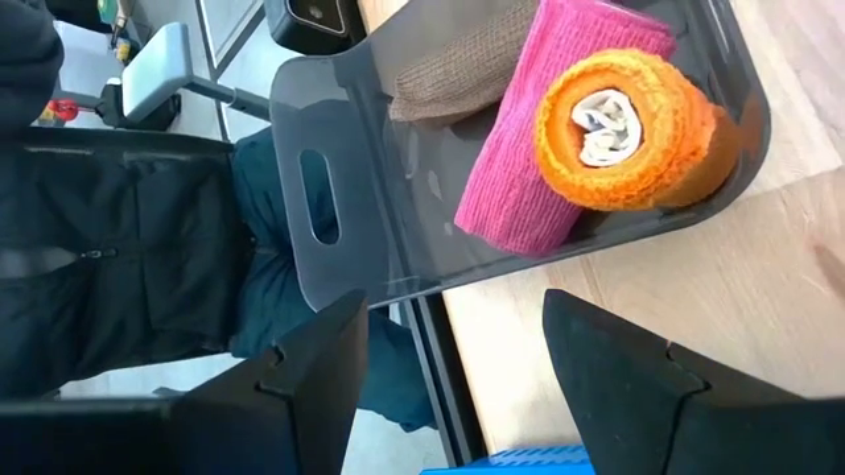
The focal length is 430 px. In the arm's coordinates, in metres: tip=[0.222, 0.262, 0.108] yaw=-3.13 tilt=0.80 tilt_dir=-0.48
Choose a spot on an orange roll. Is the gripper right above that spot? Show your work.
Orange roll: at (621, 129)
Going straight down, the gripper lands at: (616, 274)
Offset right in the image ≈ 0.033 m
Offset up in the image ≈ 0.043 m
Image right, in the arm's axes = (cos(yaw), sin(yaw)) = (cos(-3.13), sin(-3.13)) = (-1.000, -0.012)
Image up, in the arm's axes = (-sin(yaw), cos(yaw)) = (0.012, -1.000)
Move = offset right * image right + offset up * image up = 0.033 * (-1.000, -0.012) + 0.043 * (0.012, -1.000) = (-0.032, -0.043) m
New position = tip + move = (0.222, 0.262) + (-0.032, -0.043) = (0.190, 0.219) m
Distance to move = sqrt((-0.032)^2 + (-0.043)^2) = 0.054 m
Lined up (within 0.02 m)? 0.054 >= 0.02, so no
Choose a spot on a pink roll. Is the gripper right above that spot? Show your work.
Pink roll: at (520, 165)
Going straight down, the gripper lands at: (616, 274)
Offset right in the image ≈ -0.015 m
Offset up in the image ≈ 0.044 m
Image right, in the arm's axes = (cos(yaw), sin(yaw)) = (cos(-3.13), sin(-3.13)) = (-1.000, -0.012)
Image up, in the arm's axes = (-sin(yaw), cos(yaw)) = (0.012, -1.000)
Move = offset right * image right + offset up * image up = -0.015 * (-1.000, -0.012) + 0.044 * (0.012, -1.000) = (0.016, -0.044) m
New position = tip + move = (0.222, 0.262) + (0.016, -0.044) = (0.238, 0.218) m
Distance to move = sqrt(0.016^2 + (-0.044)^2) = 0.047 m
Lined up (within 0.02 m)? 0.047 >= 0.02, so no
